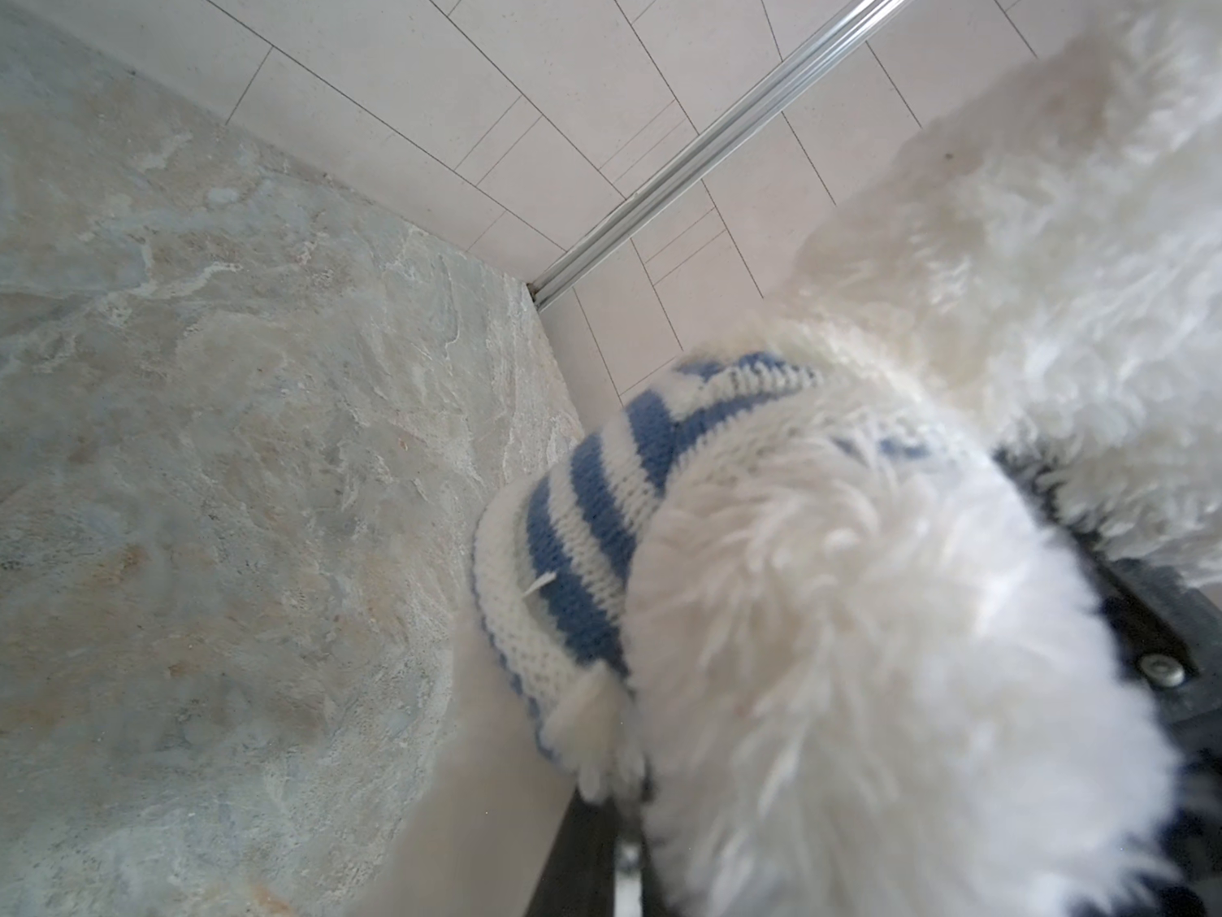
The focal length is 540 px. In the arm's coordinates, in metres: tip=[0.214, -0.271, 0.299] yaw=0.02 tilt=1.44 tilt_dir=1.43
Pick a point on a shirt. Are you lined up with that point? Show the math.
Shirt: at (591, 518)
Going straight down, the gripper lands: below the picture
Offset right in the picture ≈ -0.027 m
Offset up in the picture ≈ 0.029 m
Picture right, in the arm's axes = (cos(yaw), sin(yaw)) = (cos(0.02), sin(0.02)) = (1.000, 0.020)
Picture up, in the arm's axes = (-sin(yaw), cos(yaw)) = (-0.020, 1.000)
Move = offset right × picture right + offset up × picture up = -0.027 × (1.000, 0.020) + 0.029 × (-0.020, 1.000) = (-0.028, 0.028) m
Goal = tip + move = (0.214, -0.271) + (-0.028, 0.028) = (0.186, -0.243) m
Distance to move = √((-0.028)² + 0.028²) = 0.040 m
Lined up (within 0.02 m)? 0.040 ≥ 0.02, so no
